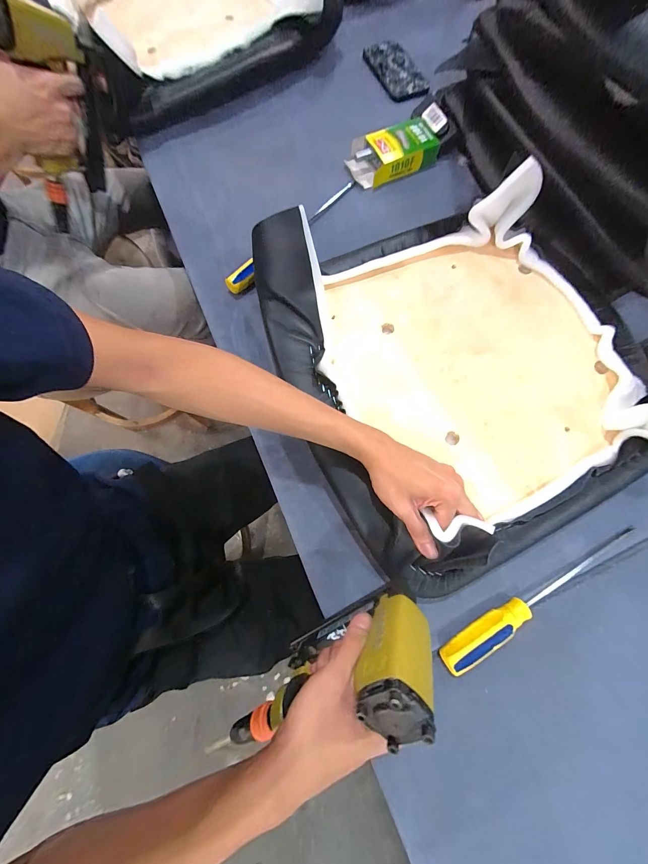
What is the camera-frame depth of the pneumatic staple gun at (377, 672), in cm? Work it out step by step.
Edges: (236, 744), (409, 597)
Physical size parallel to the image plane ≈ 21.7 cm
Size in the image = √((409 − 236)² + (744 − 597)²) = 227 px
Focal length ≈ 310 px
Depth = focal length × physical size ÷ size in the image = 310 × 21.7 ÷ 227 = 29.6 cm
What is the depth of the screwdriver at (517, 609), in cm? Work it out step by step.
Edges: (445, 667), (630, 528)
Physical size parallel to the image plane ≈ 27.4 cm
Size in the image = √((630 − 445)² + (667 − 528)²) = 231 px
Depth = focal length × physical size ÷ size in the image = 310 × 27.4 ÷ 231 = 36.8 cm
